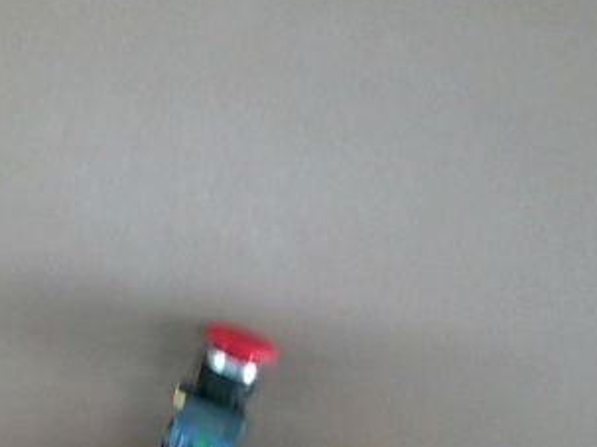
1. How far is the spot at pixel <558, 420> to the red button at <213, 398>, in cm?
18.5 cm
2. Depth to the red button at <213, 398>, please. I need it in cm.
37.5 cm
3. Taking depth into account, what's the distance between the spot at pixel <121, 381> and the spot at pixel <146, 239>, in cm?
7.7 cm
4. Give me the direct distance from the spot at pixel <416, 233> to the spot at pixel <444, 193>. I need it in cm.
2.4 cm
